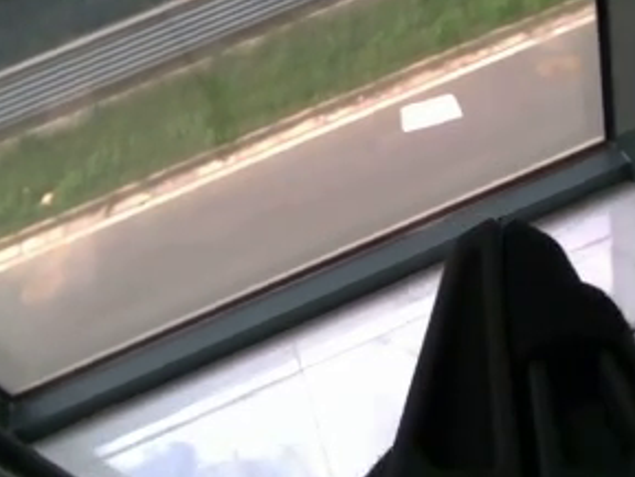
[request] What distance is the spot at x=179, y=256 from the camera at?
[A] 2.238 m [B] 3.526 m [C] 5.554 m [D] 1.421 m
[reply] D
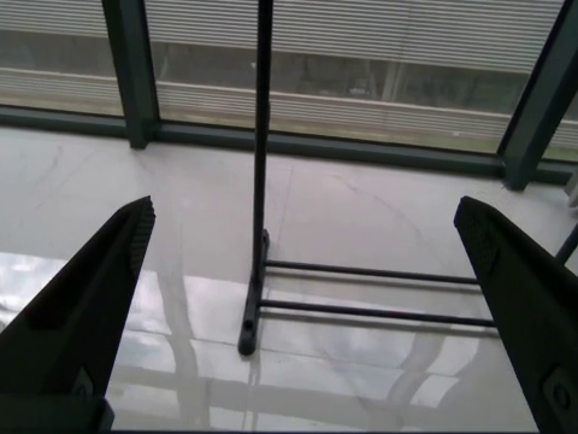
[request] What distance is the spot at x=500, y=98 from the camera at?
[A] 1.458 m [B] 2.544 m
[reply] A
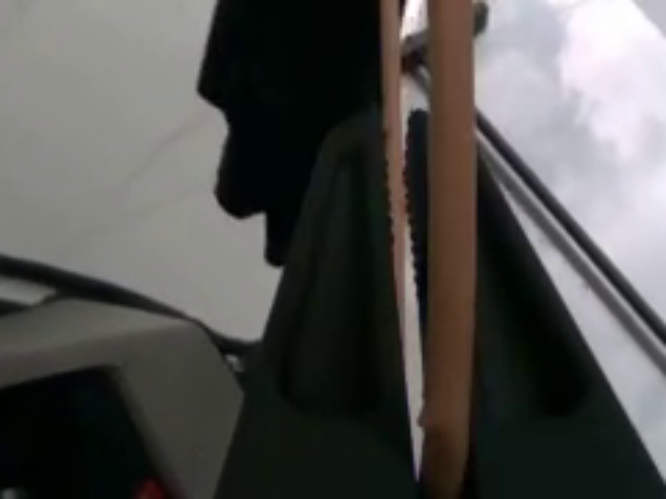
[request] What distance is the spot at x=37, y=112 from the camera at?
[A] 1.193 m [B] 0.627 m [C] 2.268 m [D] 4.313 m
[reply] A
